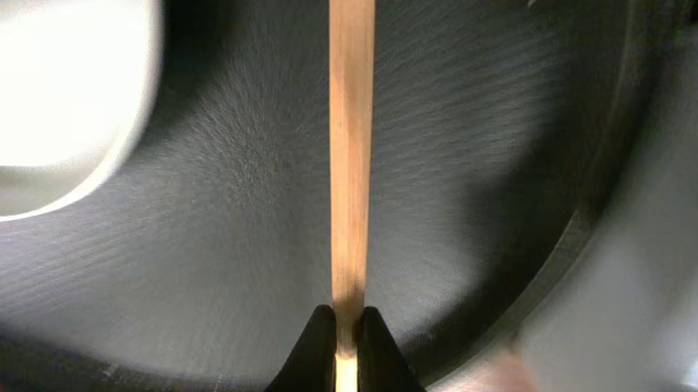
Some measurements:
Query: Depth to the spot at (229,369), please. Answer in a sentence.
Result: The camera is separated from the spot at (229,369) by 19.2 centimeters.
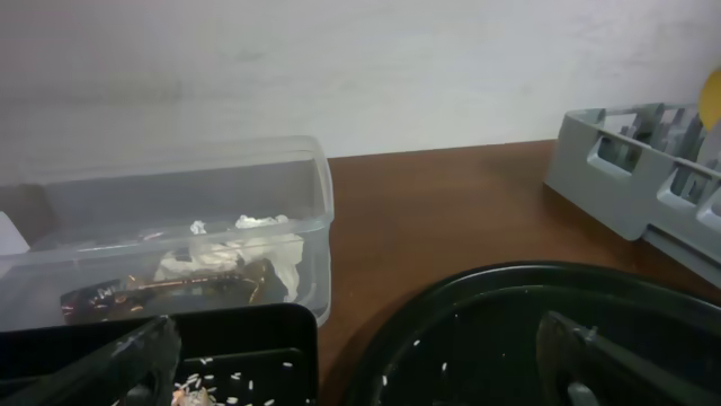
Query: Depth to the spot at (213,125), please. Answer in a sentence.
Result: The camera is separated from the spot at (213,125) by 57.1 centimeters.
